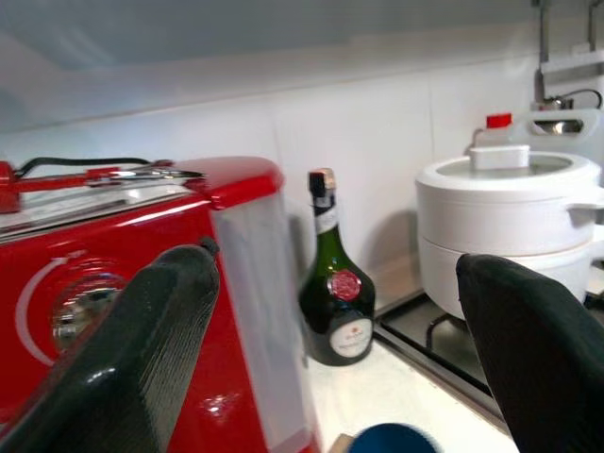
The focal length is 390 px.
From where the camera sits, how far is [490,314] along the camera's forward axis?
0.276ft

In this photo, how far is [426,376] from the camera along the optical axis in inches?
18.17

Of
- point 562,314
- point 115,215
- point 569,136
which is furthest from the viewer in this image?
point 569,136

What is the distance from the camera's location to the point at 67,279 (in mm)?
194

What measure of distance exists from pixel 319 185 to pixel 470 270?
1.152 feet

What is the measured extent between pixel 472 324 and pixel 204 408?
0.209 metres

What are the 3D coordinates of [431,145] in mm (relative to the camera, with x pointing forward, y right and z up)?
(649, 216, 138)

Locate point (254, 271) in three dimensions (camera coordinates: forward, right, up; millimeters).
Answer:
(252, -32, -29)

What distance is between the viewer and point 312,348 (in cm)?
50.2

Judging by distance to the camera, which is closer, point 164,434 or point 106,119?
point 164,434

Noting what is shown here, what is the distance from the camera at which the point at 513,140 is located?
0.614 metres

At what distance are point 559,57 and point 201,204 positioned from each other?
0.873m

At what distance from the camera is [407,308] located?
58.4 centimetres

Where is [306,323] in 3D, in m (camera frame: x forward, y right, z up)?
(0.487, 0.003, -0.121)

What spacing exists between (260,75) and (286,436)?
1.289 feet

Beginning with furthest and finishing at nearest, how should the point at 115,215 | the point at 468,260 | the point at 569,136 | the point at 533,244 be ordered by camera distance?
the point at 569,136, the point at 533,244, the point at 115,215, the point at 468,260

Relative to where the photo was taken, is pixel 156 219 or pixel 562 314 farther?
pixel 156 219

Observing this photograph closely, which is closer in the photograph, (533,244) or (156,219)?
(156,219)

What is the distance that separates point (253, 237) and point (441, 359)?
0.336 m

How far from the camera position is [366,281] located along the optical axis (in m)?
0.474

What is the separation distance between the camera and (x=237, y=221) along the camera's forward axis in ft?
0.781

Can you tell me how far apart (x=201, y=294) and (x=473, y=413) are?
419 millimetres

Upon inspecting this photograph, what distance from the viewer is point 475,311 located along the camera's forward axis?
92mm
